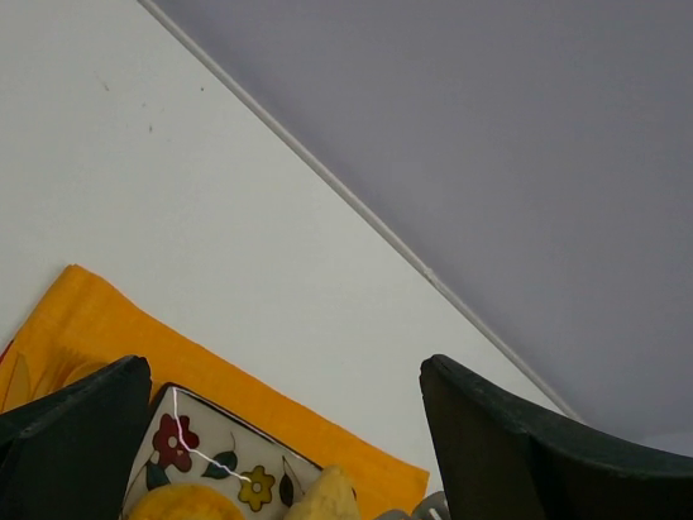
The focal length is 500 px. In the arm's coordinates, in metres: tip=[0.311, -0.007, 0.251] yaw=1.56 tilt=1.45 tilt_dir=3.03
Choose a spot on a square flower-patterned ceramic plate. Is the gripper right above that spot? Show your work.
Square flower-patterned ceramic plate: at (238, 448)
Where the gripper would land: (51, 482)
Offset right in the image ≈ 0.130 m
Offset up in the image ≈ 0.041 m
Image right, in the arm's axes = (cos(yaw), sin(yaw)) = (cos(1.56), sin(1.56)) = (0.011, 1.000)
Image up, in the arm's axes = (-sin(yaw), cos(yaw)) = (-1.000, 0.011)
Move = offset right × image right + offset up × image up = 0.130 × (0.011, 1.000) + 0.041 × (-1.000, 0.011) = (-0.040, 0.130) m
New position = tip + move = (0.311, -0.007) + (-0.040, 0.130) = (0.271, 0.123) m
Distance to move = √((-0.040)² + 0.130²) = 0.136 m
Lined up (within 0.02 m)? 0.136 ≥ 0.02, so no
